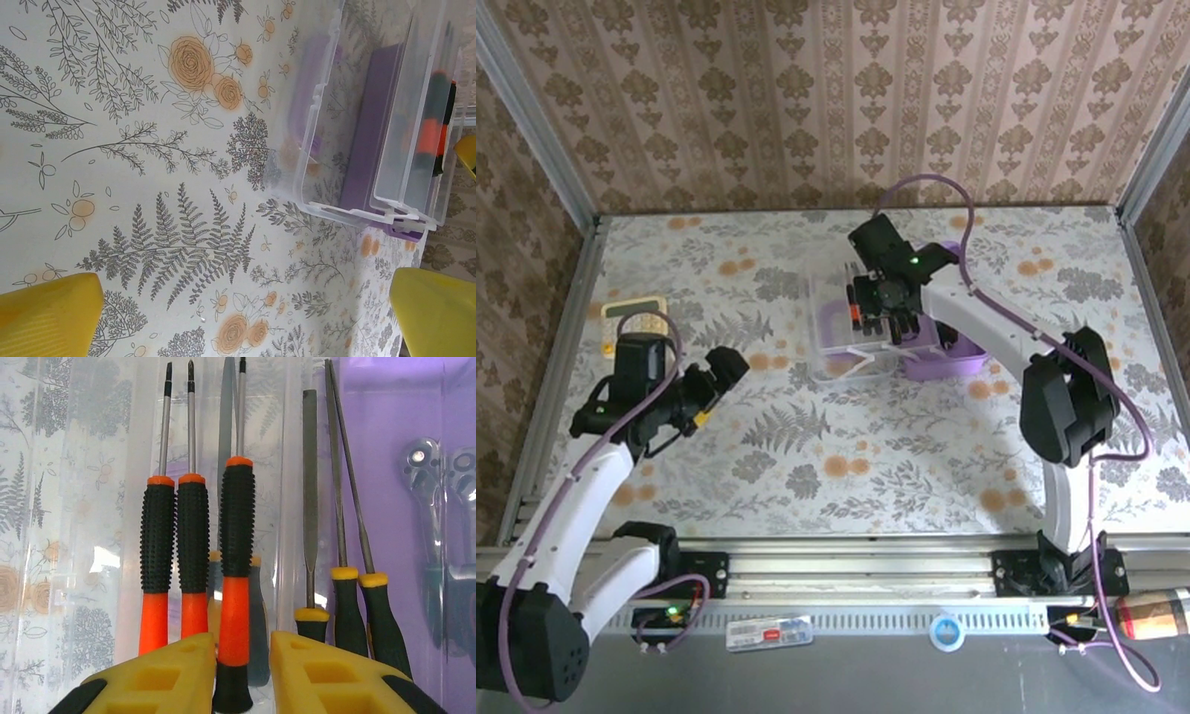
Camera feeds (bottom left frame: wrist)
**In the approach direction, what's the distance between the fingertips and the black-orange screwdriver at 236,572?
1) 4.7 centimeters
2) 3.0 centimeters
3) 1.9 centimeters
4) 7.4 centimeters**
3

